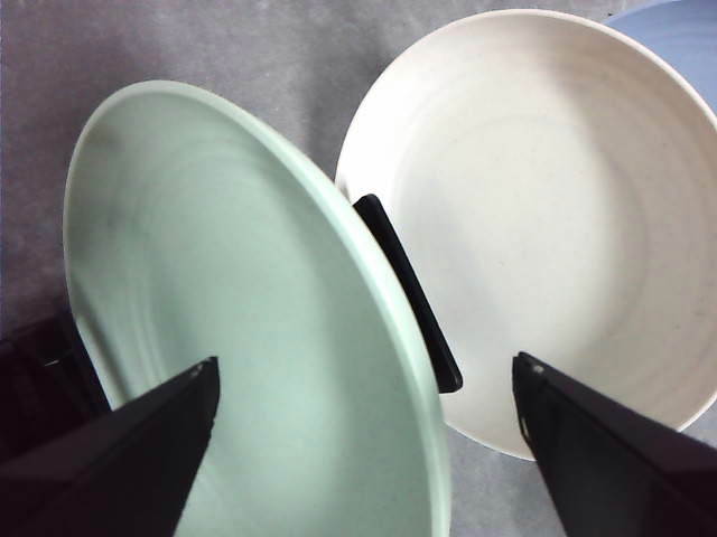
**Tell me how far into the scene the cream-white plate located at (539, 214) sits, measured from the camera. I need it in metres.**
0.230 meters

**Tell me whether the cream-white plate located at (539, 214) sits left of the fingers. Reply YES or NO.**
NO

**In the wrist-mounted camera's picture, how far above or below the tool's aim does the cream-white plate located at (539, 214) appear in metres?**
up 0.015 meters

